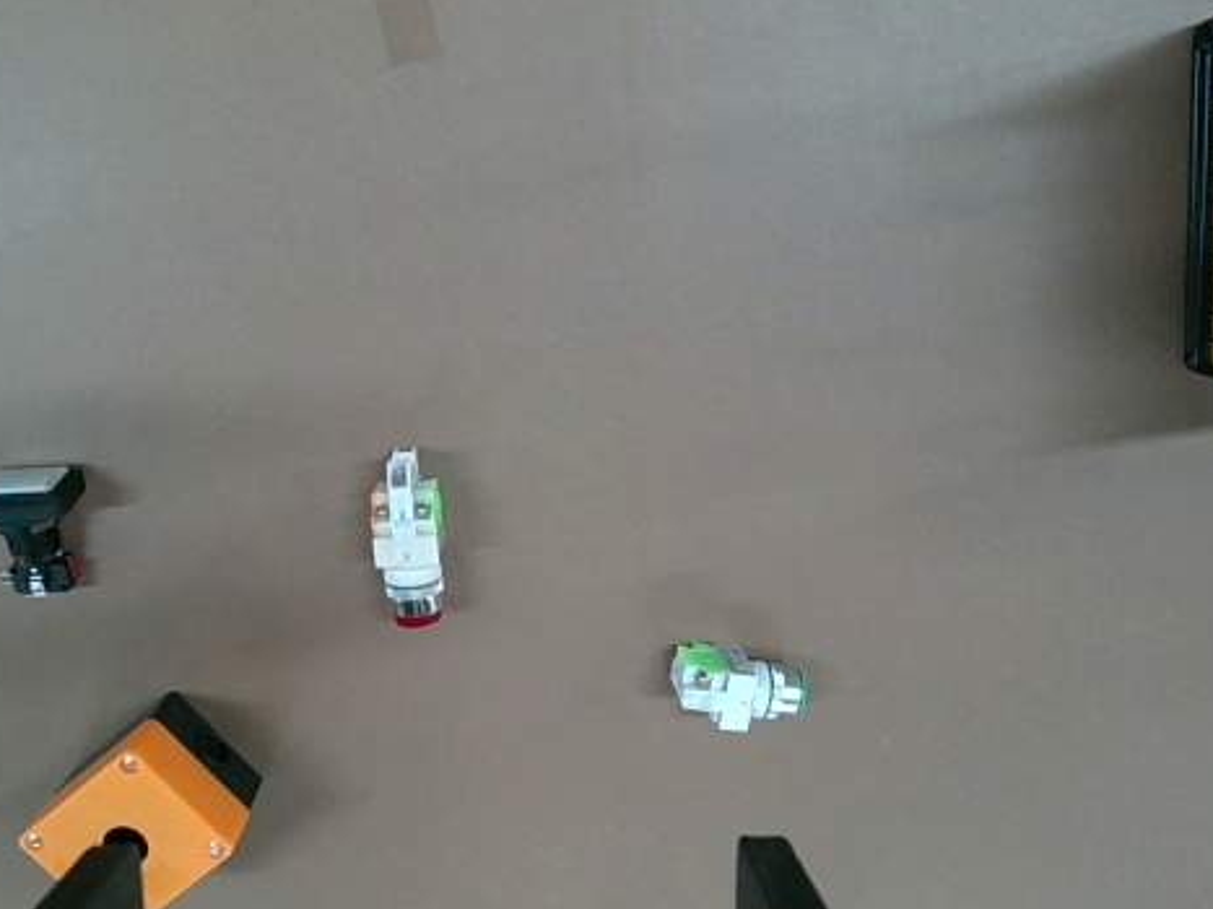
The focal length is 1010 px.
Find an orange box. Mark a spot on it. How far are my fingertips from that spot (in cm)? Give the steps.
Where the fingertips would meet: pixel (446, 864), depth: about 16.4 cm
Orange box: pixel (170, 790), depth: about 46.6 cm
Ahead = object depth - fingertip depth = 46.6 - 16.4 = 30.2 cm
Right of the fingertips: about -14.7 cm
Down from the fingertips: about 8.0 cm
Distance = sqrt(ahead^2 + right^2 + down^2) = sqrt(30.2^2 + (-14.7)^2 + 8.0^2) = 34.5 cm
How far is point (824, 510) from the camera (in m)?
0.50
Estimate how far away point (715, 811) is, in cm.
55.0
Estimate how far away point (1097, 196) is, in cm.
46.5
